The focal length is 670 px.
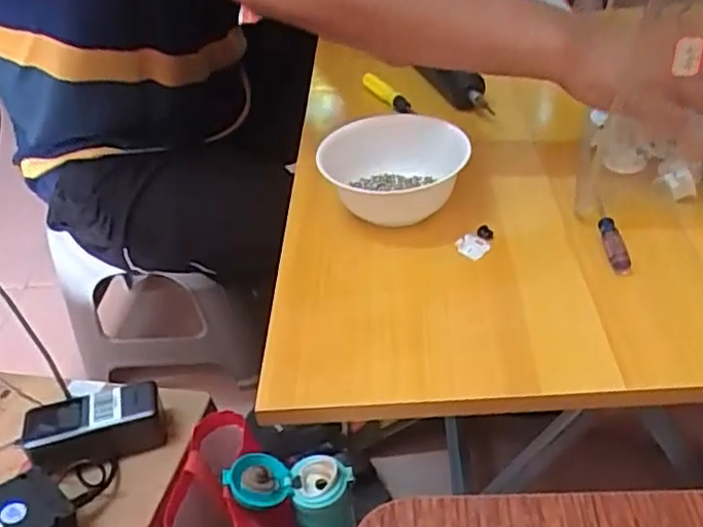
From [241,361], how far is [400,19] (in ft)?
2.08

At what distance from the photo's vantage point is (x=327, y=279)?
63.4 cm

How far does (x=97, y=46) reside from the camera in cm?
75.3

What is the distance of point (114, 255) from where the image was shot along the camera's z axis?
87.6 cm

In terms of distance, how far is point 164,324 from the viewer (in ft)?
4.62

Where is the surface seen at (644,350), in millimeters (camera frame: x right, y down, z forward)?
(226, 67, 510)

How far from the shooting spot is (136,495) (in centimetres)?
68.9

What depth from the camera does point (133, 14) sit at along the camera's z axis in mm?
689

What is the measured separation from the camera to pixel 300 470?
71.3 centimetres

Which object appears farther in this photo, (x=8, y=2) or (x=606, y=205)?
(x=8, y=2)

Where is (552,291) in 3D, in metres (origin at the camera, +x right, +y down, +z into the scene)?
(0.223, 0.031, 0.739)

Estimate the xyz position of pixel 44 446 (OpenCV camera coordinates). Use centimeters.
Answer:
(-30.1, 18.0, 68.0)

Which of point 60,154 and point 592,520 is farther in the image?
point 60,154

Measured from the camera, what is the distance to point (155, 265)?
2.945 feet

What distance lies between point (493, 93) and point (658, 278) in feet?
0.79

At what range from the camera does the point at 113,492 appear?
0.69 meters

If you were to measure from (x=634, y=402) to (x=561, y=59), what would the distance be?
0.26 metres

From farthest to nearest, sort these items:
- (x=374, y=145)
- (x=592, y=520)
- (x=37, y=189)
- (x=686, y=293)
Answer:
(x=37, y=189) > (x=374, y=145) > (x=686, y=293) > (x=592, y=520)

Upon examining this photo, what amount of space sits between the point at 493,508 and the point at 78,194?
2.197ft

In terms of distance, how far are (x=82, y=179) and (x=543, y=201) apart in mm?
531

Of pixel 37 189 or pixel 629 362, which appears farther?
pixel 37 189

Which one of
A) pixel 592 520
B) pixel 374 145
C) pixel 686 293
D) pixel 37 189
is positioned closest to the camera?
pixel 592 520

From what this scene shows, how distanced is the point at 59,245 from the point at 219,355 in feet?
0.92
